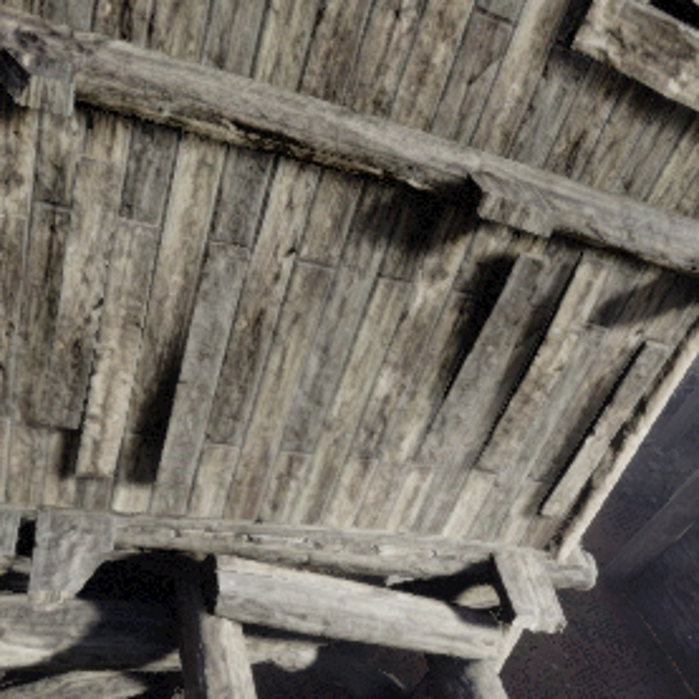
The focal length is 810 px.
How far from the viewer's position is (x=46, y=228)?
415 centimetres

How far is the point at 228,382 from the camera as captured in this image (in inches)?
191

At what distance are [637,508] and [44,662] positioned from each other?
547 inches

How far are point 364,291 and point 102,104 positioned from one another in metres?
1.68

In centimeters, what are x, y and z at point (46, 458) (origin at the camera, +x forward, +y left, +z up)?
(486, 183, -68)

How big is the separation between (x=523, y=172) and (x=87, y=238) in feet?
7.57

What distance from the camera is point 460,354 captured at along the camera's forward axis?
16.8 feet

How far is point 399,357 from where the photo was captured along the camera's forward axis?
16.5ft

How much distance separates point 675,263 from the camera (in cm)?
493

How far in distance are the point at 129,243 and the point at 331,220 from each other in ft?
3.46

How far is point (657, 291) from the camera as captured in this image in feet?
16.9

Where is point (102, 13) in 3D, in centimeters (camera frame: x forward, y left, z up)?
(376, 108, 144)

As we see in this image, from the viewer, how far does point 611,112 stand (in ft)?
14.7

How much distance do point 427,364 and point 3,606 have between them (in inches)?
127

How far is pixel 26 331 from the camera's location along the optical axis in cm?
440

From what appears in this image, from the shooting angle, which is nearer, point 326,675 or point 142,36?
point 142,36

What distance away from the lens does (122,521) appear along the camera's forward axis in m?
5.19

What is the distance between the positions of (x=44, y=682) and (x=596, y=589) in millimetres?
10568

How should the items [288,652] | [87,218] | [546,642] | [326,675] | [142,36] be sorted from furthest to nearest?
[546,642] → [326,675] → [288,652] → [87,218] → [142,36]

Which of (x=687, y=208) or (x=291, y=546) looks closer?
(x=687, y=208)

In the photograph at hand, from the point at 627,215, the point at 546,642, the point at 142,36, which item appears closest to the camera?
the point at 142,36

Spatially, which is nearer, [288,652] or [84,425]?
[84,425]

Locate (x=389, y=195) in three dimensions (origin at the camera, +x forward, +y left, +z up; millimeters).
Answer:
(4423, -218, 790)
